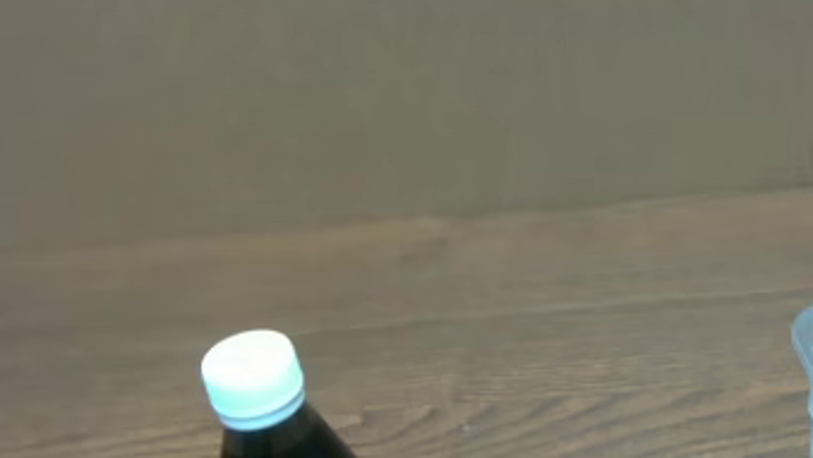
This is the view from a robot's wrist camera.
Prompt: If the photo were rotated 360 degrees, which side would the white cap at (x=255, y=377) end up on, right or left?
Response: left

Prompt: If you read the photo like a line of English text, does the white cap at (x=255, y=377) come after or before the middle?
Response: before

